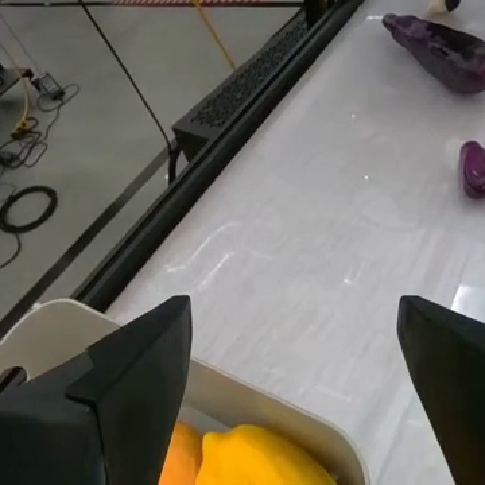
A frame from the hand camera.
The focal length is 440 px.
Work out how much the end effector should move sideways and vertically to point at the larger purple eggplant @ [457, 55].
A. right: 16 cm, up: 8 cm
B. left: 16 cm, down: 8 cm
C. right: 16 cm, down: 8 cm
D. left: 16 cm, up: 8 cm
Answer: A. right: 16 cm, up: 8 cm
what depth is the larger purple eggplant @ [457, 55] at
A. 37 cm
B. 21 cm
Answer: A. 37 cm
